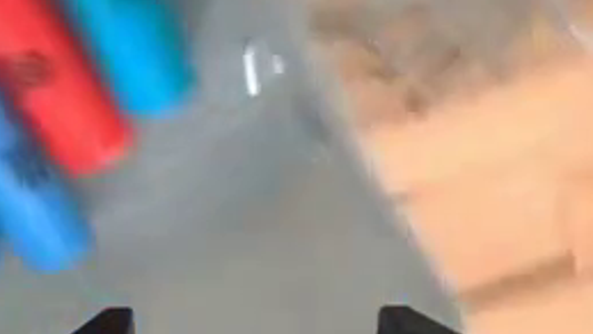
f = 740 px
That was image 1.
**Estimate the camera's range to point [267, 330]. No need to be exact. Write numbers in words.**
two hundred twelve millimetres

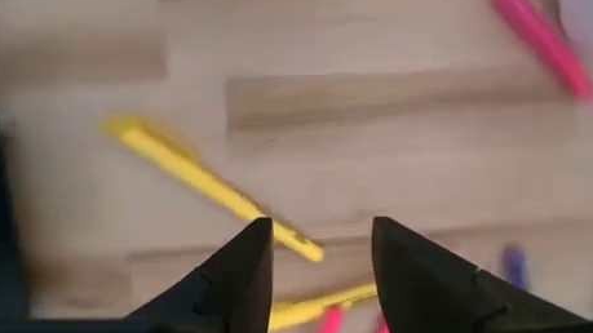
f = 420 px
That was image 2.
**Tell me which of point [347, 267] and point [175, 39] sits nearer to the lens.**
point [175, 39]

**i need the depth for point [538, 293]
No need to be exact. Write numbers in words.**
two hundred sixty-eight millimetres

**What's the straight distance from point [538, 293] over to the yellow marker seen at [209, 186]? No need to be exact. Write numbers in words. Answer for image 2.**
two hundred seventeen millimetres

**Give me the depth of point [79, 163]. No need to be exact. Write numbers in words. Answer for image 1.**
one hundred sixty millimetres

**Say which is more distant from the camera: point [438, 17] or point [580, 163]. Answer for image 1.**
point [580, 163]

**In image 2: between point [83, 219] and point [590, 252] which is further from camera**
point [590, 252]

